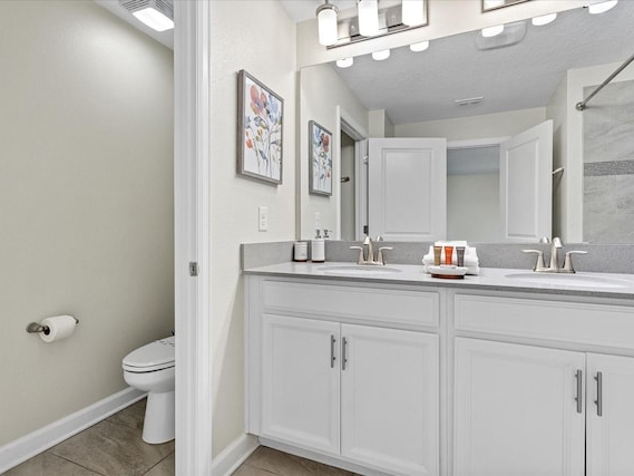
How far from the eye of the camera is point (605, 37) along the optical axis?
153 centimetres

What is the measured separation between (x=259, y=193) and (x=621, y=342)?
1.45 metres

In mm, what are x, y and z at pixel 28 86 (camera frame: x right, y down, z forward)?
(-1376, -723, 1722)

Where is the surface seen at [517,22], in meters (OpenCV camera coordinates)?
(0.90, -0.97, 1.64)

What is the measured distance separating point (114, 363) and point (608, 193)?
2650 millimetres

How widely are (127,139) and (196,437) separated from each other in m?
1.74

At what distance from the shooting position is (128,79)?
2.21 meters

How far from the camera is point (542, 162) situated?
5.38 feet

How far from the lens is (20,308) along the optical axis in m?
1.69

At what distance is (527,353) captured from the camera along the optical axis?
117 cm

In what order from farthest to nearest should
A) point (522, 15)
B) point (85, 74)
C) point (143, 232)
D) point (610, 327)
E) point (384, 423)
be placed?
point (143, 232)
point (85, 74)
point (522, 15)
point (384, 423)
point (610, 327)

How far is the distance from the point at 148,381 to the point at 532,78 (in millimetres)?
2275

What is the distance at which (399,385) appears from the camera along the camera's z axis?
1355 mm

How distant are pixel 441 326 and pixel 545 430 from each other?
1.42ft

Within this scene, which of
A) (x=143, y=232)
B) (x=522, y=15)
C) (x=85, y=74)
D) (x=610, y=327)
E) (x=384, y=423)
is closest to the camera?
(x=610, y=327)

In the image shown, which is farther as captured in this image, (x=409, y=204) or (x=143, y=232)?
(x=143, y=232)

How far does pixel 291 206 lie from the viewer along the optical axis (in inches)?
80.3

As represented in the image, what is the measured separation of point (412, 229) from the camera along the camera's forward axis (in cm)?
189

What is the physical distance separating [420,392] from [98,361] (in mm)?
1769

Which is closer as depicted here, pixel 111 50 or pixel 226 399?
pixel 226 399

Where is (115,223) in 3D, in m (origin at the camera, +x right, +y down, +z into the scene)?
(-1.20, -0.09, 2.14)

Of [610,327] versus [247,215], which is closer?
[610,327]
